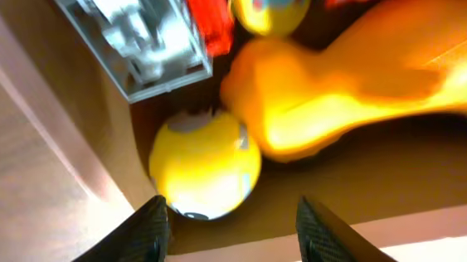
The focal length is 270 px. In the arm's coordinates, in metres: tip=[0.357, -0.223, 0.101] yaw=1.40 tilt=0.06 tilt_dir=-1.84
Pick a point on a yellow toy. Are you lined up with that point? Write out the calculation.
Yellow toy: at (205, 159)
Spot straight below the gripper: (237, 149)
Gap right in the image ≈ -0.016 m
Gap up in the image ≈ -0.004 m
Image right, in the arm's axes = (cos(yaw), sin(yaw)) = (cos(1.40), sin(1.40)) = (0.170, 0.985)
Image up, in the arm's axes = (-sin(yaw), cos(yaw)) = (-0.985, 0.170)
Move = gap right * image right + gap up * image up = -0.016 * (0.170, 0.985) + (-0.004) * (-0.985, 0.170) = (0.001, -0.016) m
Goal = tip + move = (0.357, -0.223) + (0.001, -0.016) = (0.358, -0.239) m
Length of the move = sqrt(0.001^2 + (-0.016)^2) = 0.016 m
Lined up (within 0.02 m)? 0.016 < 0.02, so yes
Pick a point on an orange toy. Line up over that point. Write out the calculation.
Orange toy: at (410, 64)
Spot straight below the gripper: (237, 149)
Gap right in the image ≈ 0.072 m
Gap up in the image ≈ 0.043 m
Image right, in the arm's axes = (cos(yaw), sin(yaw)) = (cos(1.40), sin(1.40)) = (0.170, 0.985)
Image up, in the arm's axes = (-sin(yaw), cos(yaw)) = (-0.985, 0.170)
Move = gap right * image right + gap up * image up = 0.072 * (0.170, 0.985) + 0.043 * (-0.985, 0.170) = (-0.030, 0.078) m
Goal = tip + move = (0.357, -0.223) + (-0.030, 0.078) = (0.327, -0.145) m
Length of the move = sqrt((-0.030)^2 + 0.078^2) = 0.084 m
Already lined up (within 0.02 m)? 0.084 >= 0.02, so no
